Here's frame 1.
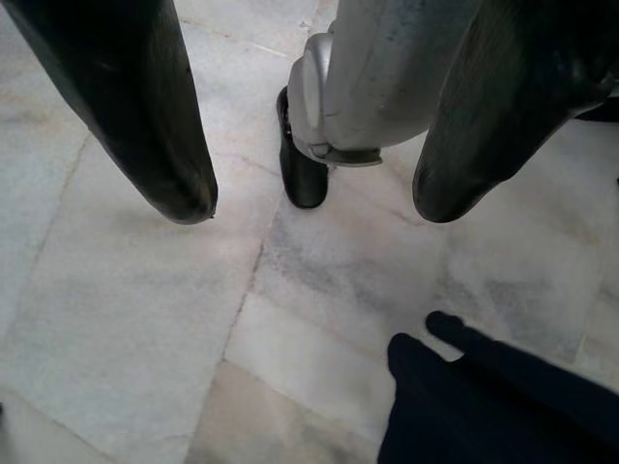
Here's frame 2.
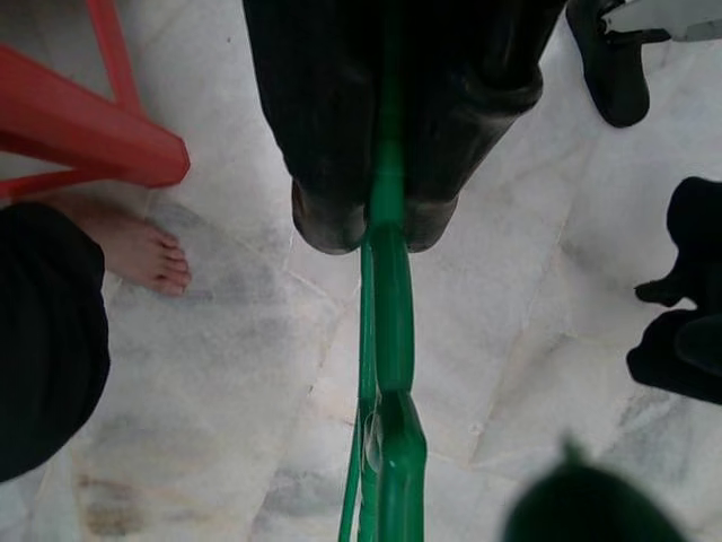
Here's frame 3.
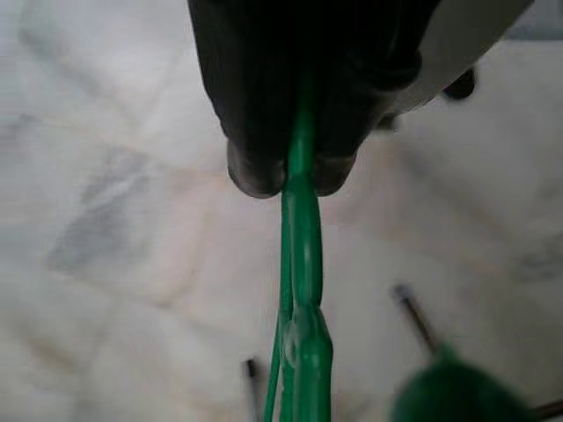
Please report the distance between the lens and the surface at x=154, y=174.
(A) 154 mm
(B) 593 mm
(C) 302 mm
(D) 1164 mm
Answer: B
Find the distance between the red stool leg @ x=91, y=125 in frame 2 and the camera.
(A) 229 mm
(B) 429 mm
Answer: B
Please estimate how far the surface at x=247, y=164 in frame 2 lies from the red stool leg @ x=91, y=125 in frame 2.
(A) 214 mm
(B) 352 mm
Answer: A
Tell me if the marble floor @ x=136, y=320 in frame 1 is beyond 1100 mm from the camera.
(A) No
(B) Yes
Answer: A
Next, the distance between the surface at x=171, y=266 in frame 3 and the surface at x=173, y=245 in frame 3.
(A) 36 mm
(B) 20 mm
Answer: A
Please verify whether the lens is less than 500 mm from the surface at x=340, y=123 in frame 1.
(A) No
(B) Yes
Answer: B
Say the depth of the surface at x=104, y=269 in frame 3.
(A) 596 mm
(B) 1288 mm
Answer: A
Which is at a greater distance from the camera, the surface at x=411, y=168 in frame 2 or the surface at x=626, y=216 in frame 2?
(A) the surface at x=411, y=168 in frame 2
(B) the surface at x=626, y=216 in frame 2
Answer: B
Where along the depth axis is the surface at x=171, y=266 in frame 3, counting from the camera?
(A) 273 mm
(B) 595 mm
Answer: B
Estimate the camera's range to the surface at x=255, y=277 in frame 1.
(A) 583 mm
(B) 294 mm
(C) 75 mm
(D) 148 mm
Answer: A
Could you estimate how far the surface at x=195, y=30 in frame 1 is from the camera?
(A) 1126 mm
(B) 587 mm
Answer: B
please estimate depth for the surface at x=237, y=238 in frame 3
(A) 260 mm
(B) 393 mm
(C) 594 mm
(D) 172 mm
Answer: C
